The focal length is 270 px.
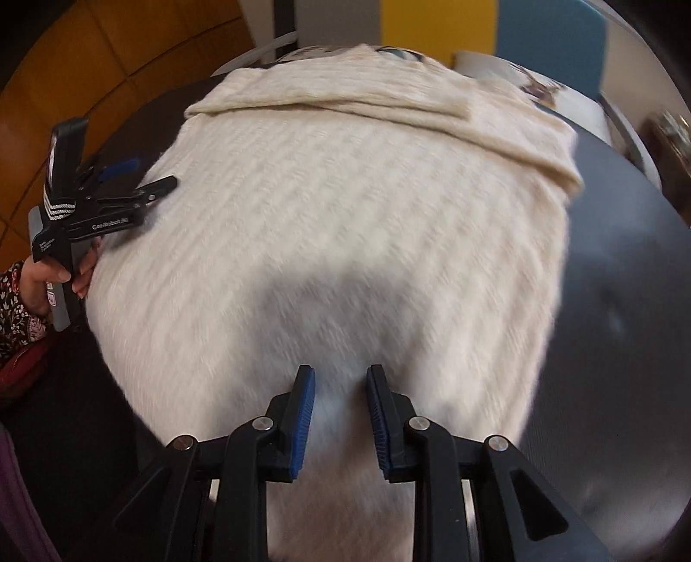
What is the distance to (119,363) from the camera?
0.14 m

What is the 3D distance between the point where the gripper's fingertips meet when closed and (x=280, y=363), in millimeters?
32

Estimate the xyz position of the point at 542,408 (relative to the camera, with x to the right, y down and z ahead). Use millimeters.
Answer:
(110, 59, 105)

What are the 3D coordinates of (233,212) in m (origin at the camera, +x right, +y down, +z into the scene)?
(-0.080, -0.066, 0.179)

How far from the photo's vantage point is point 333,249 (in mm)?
153

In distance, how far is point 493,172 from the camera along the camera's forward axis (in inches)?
6.60

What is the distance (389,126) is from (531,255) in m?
0.17

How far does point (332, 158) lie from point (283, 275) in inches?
4.34

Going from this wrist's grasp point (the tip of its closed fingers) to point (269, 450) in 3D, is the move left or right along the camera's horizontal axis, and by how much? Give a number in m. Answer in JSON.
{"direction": "left", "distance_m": 0.023}

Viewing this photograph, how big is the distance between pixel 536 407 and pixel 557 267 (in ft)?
0.30

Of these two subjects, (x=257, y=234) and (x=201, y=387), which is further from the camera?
(x=257, y=234)

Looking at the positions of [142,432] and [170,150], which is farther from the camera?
[170,150]

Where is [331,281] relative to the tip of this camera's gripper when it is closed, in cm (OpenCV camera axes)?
(-0.6, -4.7, 1.6)

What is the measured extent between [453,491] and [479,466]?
21 millimetres

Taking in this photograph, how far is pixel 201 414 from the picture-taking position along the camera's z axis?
0.401 feet

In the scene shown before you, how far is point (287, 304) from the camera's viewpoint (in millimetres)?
142

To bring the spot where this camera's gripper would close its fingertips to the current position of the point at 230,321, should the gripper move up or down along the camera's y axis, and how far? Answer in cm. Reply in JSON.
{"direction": "up", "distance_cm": 2.5}

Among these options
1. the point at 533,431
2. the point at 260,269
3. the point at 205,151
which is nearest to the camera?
the point at 533,431

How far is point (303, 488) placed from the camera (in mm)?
104

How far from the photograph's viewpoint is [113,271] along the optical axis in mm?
181

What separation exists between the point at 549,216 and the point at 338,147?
179 millimetres

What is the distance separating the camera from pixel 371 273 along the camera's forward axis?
0.472 ft

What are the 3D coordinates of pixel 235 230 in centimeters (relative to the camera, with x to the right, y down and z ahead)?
(-7.4, -4.9, 17.0)

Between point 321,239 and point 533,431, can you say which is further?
point 321,239

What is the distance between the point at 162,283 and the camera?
162 mm

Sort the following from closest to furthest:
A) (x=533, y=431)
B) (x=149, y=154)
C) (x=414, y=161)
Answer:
(x=533, y=431), (x=414, y=161), (x=149, y=154)

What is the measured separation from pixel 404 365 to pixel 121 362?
0.20 metres
